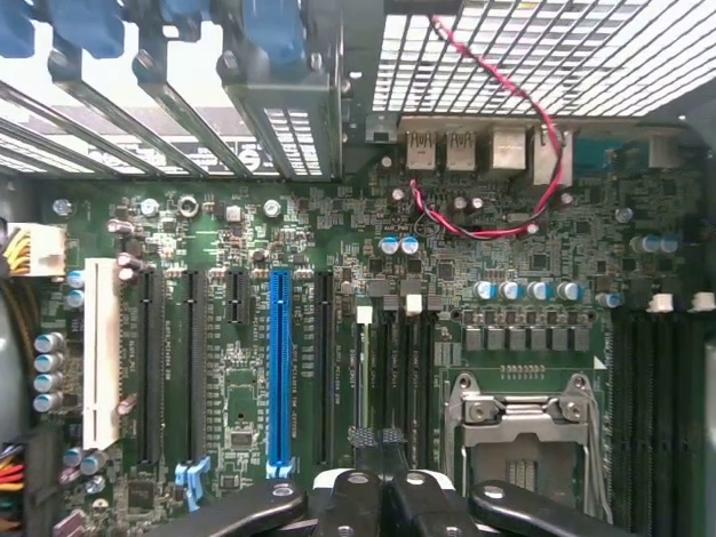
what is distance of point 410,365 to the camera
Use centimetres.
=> Around 21.7 centimetres.
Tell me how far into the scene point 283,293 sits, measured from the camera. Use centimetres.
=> Around 20.9 centimetres.
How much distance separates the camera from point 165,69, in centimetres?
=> Around 10.9 centimetres.
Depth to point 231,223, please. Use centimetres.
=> Around 21.8 centimetres.
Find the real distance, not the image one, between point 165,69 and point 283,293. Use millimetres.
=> Around 117 millimetres.
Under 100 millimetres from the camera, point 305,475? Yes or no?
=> No.
